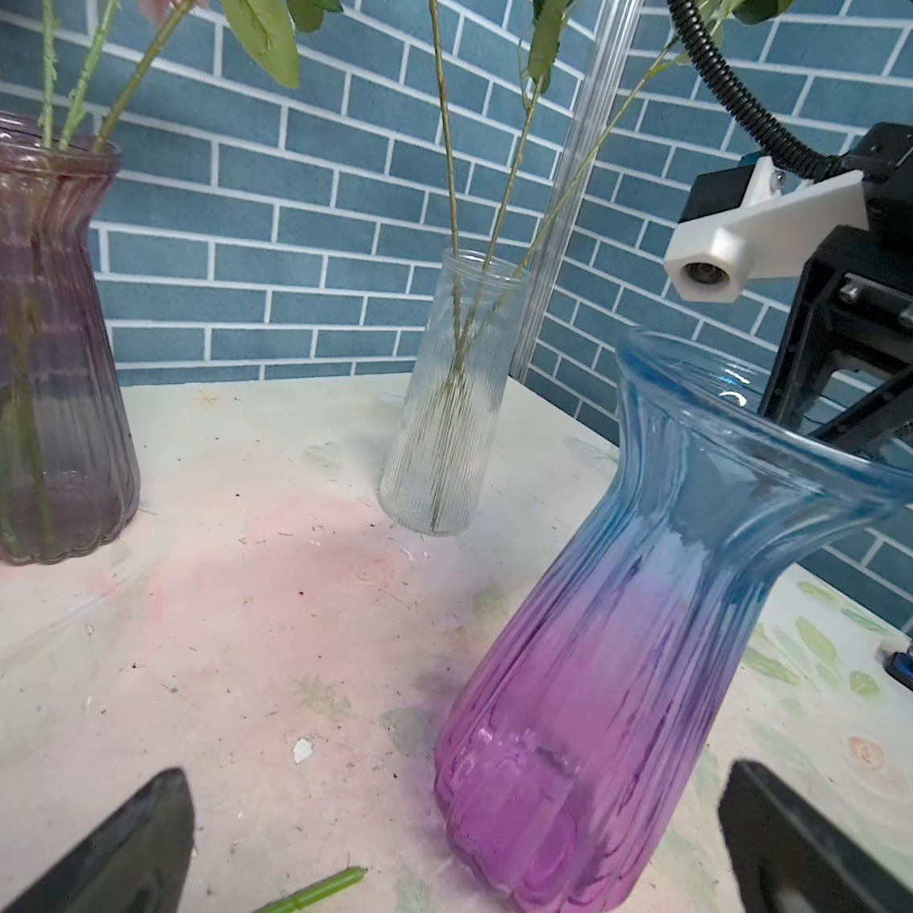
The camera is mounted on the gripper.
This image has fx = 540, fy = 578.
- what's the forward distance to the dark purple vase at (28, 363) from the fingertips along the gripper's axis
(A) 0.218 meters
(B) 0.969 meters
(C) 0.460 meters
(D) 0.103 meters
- A
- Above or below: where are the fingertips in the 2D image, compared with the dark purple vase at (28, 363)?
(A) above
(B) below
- B
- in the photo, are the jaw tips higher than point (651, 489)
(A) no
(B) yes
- A
